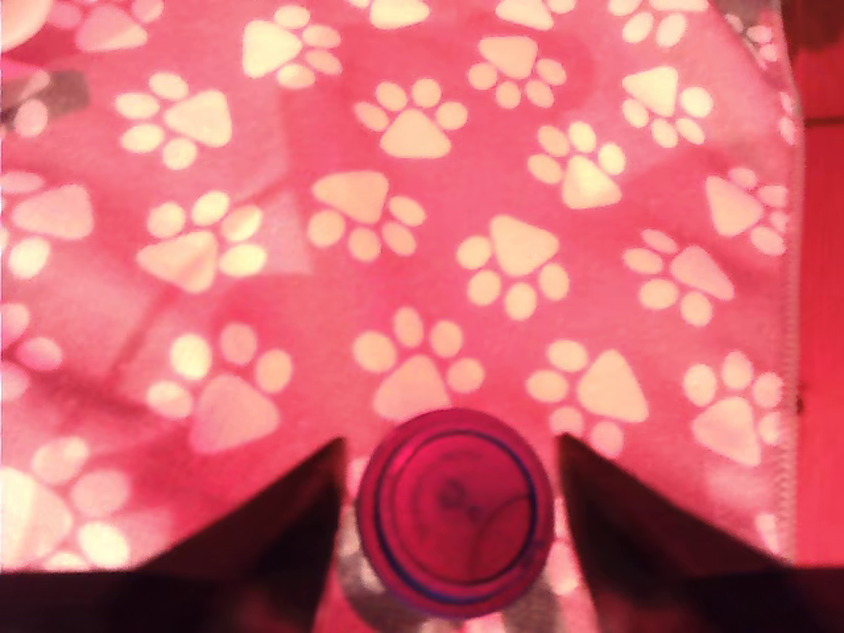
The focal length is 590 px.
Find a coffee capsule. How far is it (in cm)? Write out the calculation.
Location: (455, 511)
Edge pixels: (359, 490), (550, 538)
Apparent size = sqrt((550 - 359)^2 + (538 - 490)^2) = 197 px
Physical size: about 3.5 cm
Distance from the camera = focal length * physical size / apparent size = 590 * 3.5 / 197 = 10.5 cm
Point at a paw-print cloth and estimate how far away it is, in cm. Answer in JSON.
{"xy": [437, 198], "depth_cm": 17.5}
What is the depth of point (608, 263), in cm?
17.6
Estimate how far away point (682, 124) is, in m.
0.200
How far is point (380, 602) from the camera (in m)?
0.134
